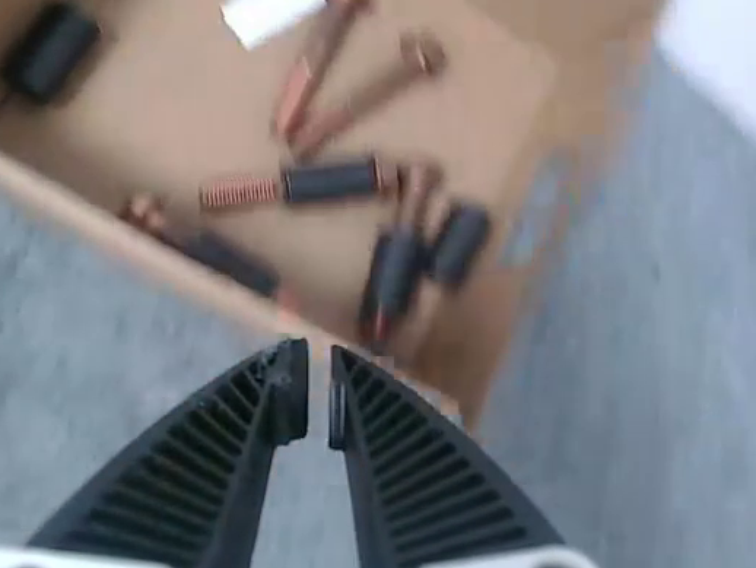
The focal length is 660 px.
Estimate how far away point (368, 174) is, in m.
0.250
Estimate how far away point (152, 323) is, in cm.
24.0
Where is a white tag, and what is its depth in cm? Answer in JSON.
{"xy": [275, 0], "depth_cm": 26.9}
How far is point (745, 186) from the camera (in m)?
0.318
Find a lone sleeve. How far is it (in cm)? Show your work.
Position in the image: (53, 47)
Edge pixels: (15, 95), (84, 12)
Size in pixels = sqrt((84 - 15)^2 + (95 - 12)^2) = 108 px
True size ≈ 3.8 cm
Depth = focal length * true size / size in pixels = 660 * 3.8 / 108 = 23.2 cm
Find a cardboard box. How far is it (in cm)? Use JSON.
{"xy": [158, 120], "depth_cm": 25.0}
